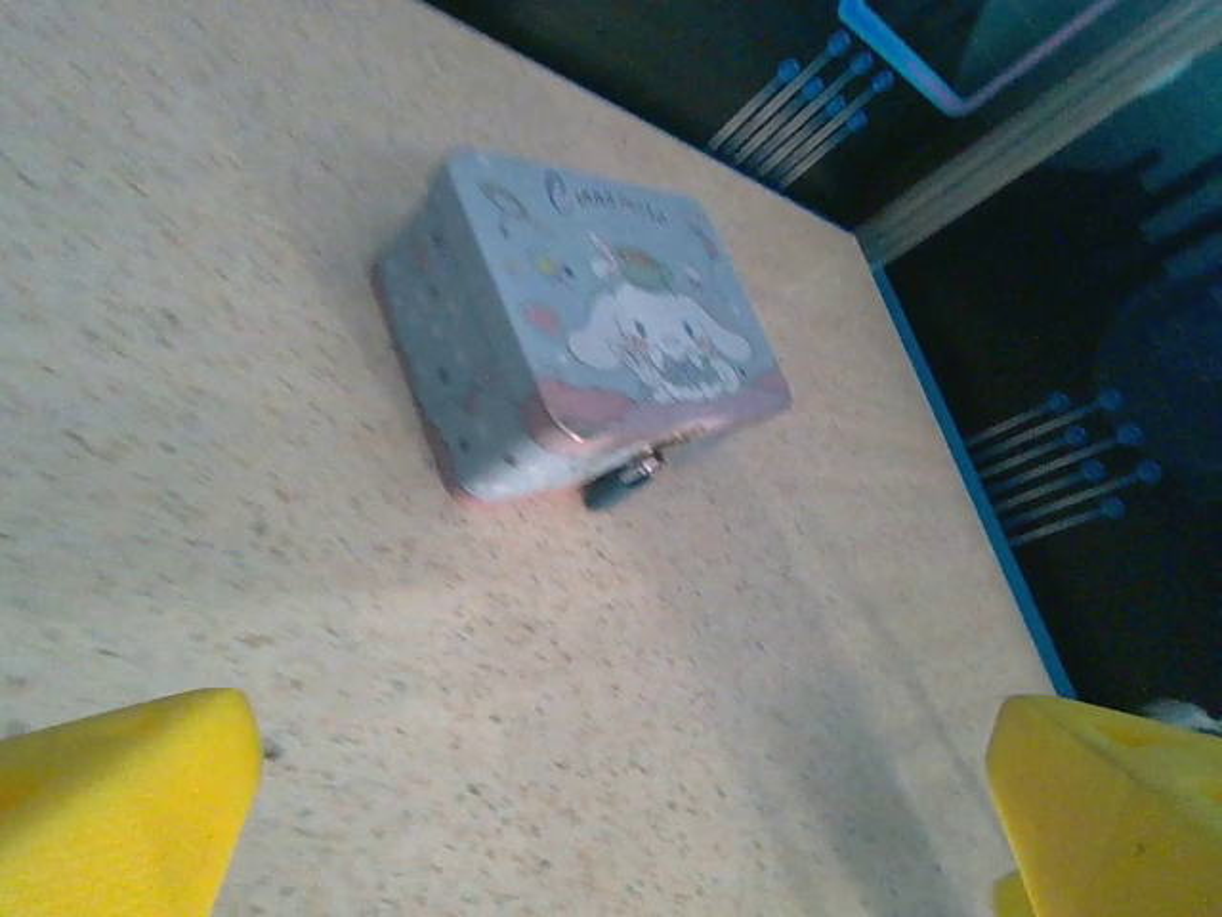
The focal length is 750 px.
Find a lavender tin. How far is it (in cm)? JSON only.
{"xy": [575, 325], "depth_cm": 29.3}
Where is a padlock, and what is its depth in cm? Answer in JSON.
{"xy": [621, 484], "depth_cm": 34.7}
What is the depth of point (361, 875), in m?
0.23
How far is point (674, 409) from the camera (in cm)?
31.3
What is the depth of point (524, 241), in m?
0.29
